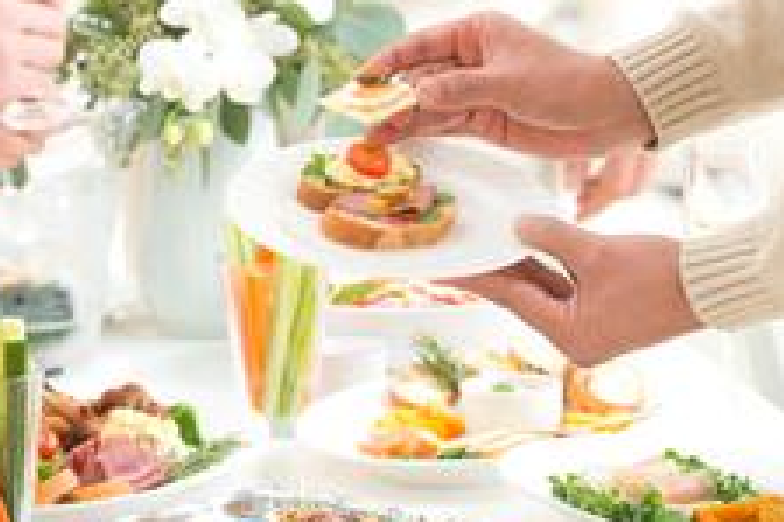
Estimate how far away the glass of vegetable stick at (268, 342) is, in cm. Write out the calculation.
Endpoints: (274, 248), (274, 433)
True size ~ 8.5 cm
Size in the image = 433 - 248 = 185 px
Focal length ~ 4160 px
Depth = focal length * true size / size in the image = 4160 * 8.5 / 185 = 191.1 cm
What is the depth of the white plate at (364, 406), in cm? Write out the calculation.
Endpoints: (299, 429), (502, 455)
True size ~ 9.1 cm
Size in the image = sqrt((502 - 299)**2 + (455 - 429)**2) = 205 px
Depth = focal length * true size / size in the image = 4160 * 9.1 / 205 = 184.7 cm
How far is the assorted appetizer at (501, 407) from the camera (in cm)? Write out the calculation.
Endpoints: (381, 400), (641, 400)
True size ~ 11.8 cm
Size in the image = 641 - 381 = 260 px
Depth = focal length * true size / size in the image = 4160 * 11.8 / 260 = 188.8 cm
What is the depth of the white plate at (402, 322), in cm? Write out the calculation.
Endpoints: (324, 328), (501, 323)
True size ~ 8.6 cm
Size in the image = sqrt((501 - 324)**2 + (328 - 323)**2) = 177 px
Depth = focal length * true size / size in the image = 4160 * 8.6 / 177 = 202.1 cm
